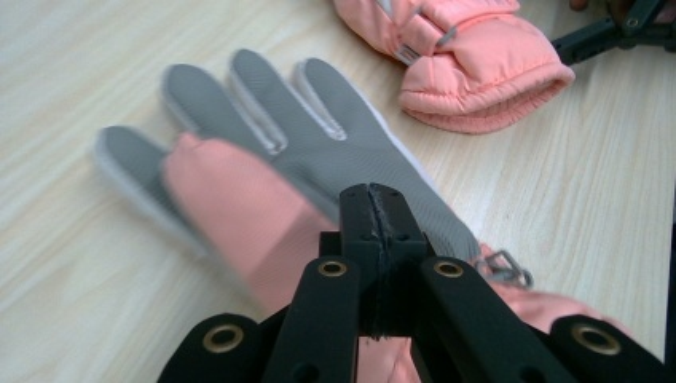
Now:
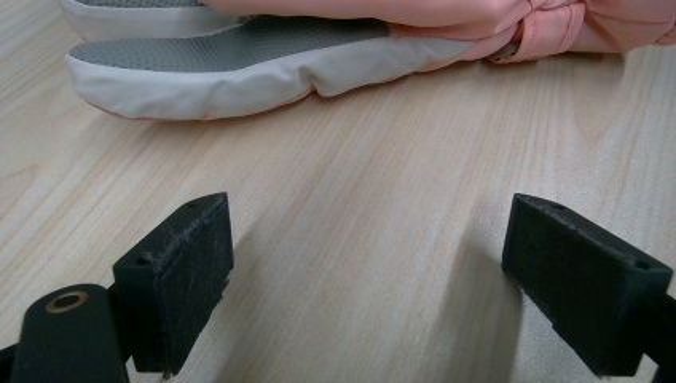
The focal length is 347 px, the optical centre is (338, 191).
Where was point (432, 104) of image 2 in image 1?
hidden
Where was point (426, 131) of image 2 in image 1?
hidden
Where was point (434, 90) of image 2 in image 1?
hidden
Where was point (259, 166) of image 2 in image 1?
hidden
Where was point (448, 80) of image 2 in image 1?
hidden
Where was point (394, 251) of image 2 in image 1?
out of view
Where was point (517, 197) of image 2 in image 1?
on the gripper
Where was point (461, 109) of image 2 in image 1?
hidden
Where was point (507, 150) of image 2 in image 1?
hidden
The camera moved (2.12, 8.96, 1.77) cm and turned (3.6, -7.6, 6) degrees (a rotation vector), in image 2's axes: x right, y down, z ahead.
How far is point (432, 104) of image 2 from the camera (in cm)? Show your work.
In image 1: hidden, so can't triangulate
Depth by eye ≈ 13.4 cm
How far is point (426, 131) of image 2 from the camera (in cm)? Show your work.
In image 1: hidden, so can't triangulate
Depth by eye ≈ 12.8 cm
